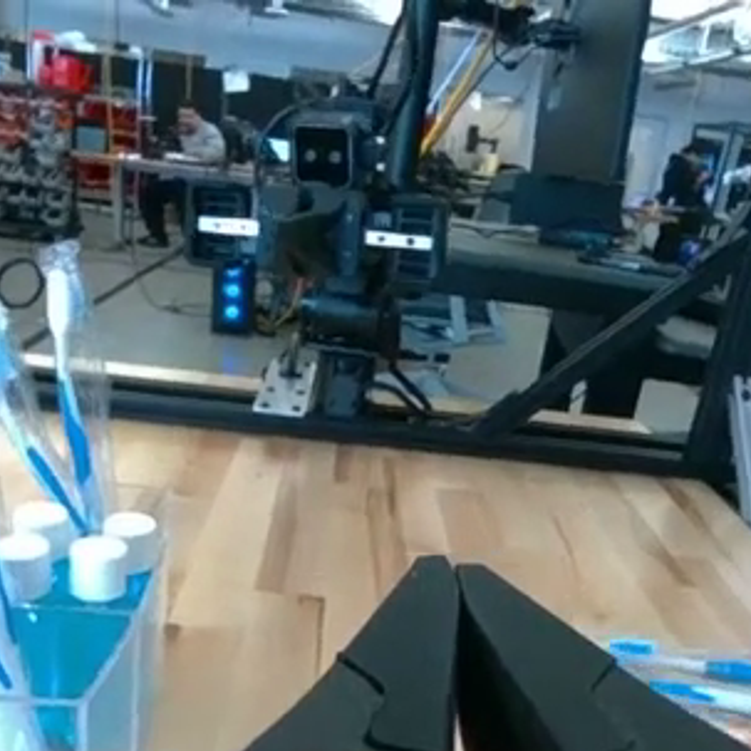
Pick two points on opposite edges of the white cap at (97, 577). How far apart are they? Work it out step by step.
Actual size ≈ 2.7 cm
Edges: (97, 536), (97, 601)
Size in pixels = 601 − 536 = 65 px
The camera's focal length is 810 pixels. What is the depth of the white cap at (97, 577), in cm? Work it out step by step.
Distance from the camera = focal length × actual size / size in pixels = 810 × 2.7 / 65 = 33.6 cm
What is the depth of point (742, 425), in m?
0.750
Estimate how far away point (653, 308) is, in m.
0.781
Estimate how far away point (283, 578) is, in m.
0.539
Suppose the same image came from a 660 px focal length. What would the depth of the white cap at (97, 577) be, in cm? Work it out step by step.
Distance from the camera = focal length × actual size / size in pixels = 660 × 2.7 / 65 = 27.4 cm
